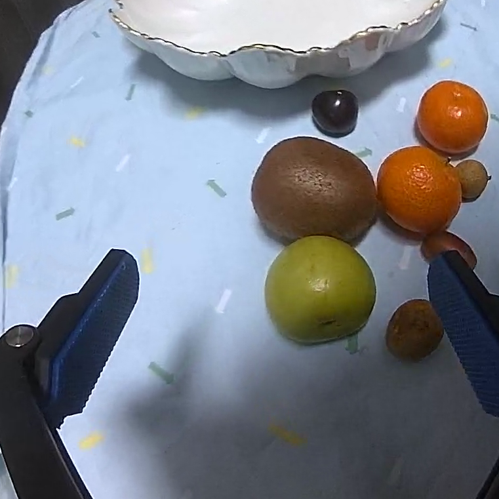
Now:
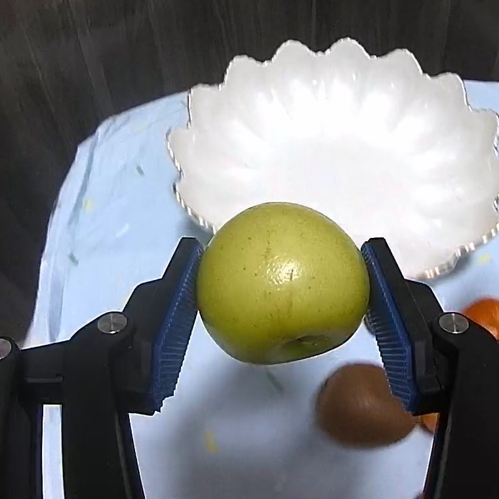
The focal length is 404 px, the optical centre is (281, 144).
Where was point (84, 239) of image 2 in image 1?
[41, 97]
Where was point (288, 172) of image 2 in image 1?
[236, 10]
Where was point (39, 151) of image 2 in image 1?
[12, 58]
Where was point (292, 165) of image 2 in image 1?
[240, 4]
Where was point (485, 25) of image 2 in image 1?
out of view
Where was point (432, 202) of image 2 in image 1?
[383, 17]
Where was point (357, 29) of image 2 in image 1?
out of view
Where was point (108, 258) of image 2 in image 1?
[61, 107]
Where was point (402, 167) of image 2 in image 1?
out of view
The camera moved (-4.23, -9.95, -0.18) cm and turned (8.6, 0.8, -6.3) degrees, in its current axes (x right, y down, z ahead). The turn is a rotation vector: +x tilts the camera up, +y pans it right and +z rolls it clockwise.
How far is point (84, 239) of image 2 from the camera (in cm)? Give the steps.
Same point in image 1: (41, 97)
Lens distortion: too large to triangulate
Depth ≈ 30.8 cm
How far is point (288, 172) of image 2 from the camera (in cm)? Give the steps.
Same point in image 1: (236, 10)
Lens distortion: too large to triangulate
Depth ≈ 37.5 cm
